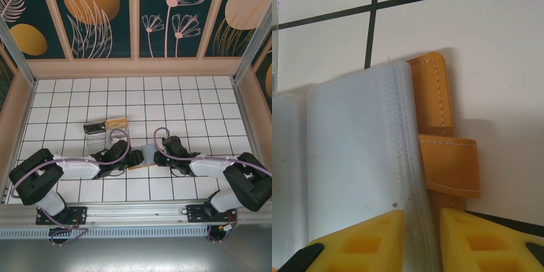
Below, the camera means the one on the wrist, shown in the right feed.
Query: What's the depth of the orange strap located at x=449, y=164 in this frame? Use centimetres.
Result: 8.3 cm.
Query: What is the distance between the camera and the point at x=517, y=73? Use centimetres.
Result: 8.7 cm.
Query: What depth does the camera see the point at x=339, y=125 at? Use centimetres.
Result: 10.6 cm.
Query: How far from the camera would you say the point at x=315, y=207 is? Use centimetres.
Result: 11.2 cm.
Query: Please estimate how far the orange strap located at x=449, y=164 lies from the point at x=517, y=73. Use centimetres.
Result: 4.5 cm.
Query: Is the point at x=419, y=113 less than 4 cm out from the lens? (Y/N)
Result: N.
